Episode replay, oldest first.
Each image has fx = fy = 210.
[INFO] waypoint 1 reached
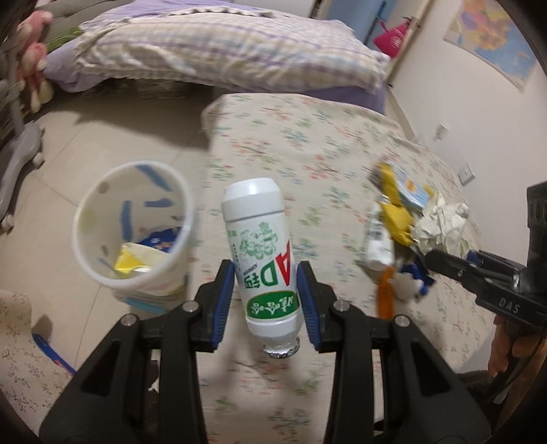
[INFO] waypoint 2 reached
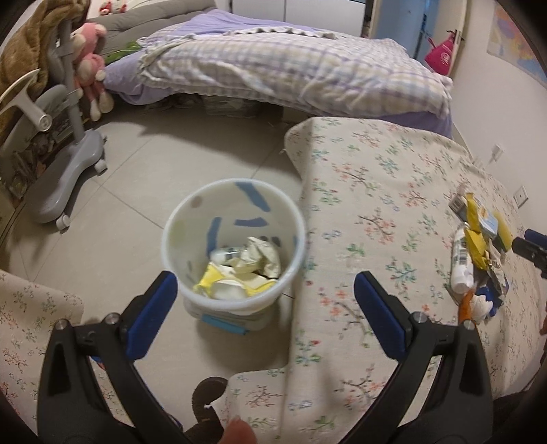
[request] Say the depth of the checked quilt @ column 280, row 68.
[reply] 49.8cm
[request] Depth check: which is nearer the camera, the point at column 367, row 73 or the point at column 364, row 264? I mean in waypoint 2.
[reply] The point at column 364, row 264
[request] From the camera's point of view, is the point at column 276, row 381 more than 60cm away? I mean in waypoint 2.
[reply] Nope
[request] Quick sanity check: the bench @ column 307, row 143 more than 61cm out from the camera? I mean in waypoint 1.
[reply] Nope
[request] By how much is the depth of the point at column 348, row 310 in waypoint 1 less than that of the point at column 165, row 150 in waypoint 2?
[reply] 74.0cm
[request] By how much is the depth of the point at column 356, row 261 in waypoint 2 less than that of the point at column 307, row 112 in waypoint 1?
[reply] 15.7cm
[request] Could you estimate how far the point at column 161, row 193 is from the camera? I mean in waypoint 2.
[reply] 67.3cm
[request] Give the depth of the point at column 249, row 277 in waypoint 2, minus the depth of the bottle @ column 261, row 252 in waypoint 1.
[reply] 22.5cm
